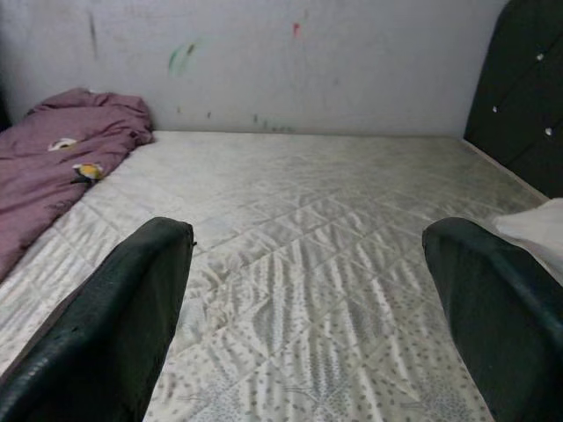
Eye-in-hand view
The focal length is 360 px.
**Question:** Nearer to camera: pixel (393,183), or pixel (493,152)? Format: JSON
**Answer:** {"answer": "pixel (393,183)"}

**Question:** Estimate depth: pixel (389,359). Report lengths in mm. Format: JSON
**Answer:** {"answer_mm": 526}

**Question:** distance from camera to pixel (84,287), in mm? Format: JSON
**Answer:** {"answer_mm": 64}

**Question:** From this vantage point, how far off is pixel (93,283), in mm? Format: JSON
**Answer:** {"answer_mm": 64}

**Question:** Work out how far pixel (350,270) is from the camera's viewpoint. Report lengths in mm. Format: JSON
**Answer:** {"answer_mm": 699}

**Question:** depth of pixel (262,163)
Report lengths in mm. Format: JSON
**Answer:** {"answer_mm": 1141}

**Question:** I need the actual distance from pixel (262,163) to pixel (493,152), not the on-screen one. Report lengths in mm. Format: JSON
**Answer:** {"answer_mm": 788}

